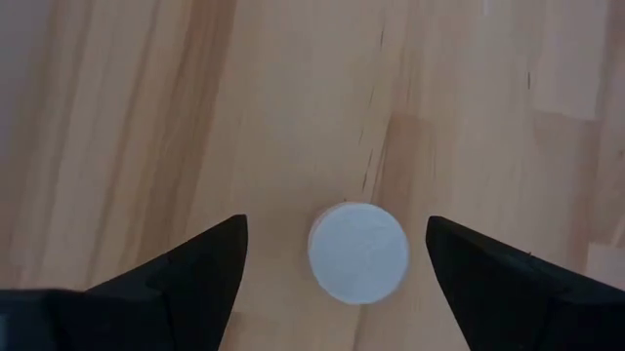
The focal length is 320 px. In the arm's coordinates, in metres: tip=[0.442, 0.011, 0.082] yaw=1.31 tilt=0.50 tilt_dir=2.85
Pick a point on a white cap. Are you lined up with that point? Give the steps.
White cap: pixel (358, 251)
Going straight down, the gripper lands at: (341, 233)
Error right in the image ≈ 0.006 m
Error up in the image ≈ -0.007 m
Image right, in the arm's axes = (cos(yaw), sin(yaw)) = (cos(1.31), sin(1.31)) = (0.258, 0.966)
Image up, in the arm's axes = (-sin(yaw), cos(yaw)) = (-0.966, 0.258)
Move = error right * image right + error up * image up = 0.006 * (0.258, 0.966) + (-0.007) * (-0.966, 0.258) = (0.008, 0.004) m
Goal = tip + move = (0.442, 0.011) + (0.008, 0.004) = (0.450, 0.015) m
Length of the move = sqrt(0.008^2 + 0.004^2) = 0.009 m
Lined up (within 0.02 m)? 0.009 < 0.02, so yes
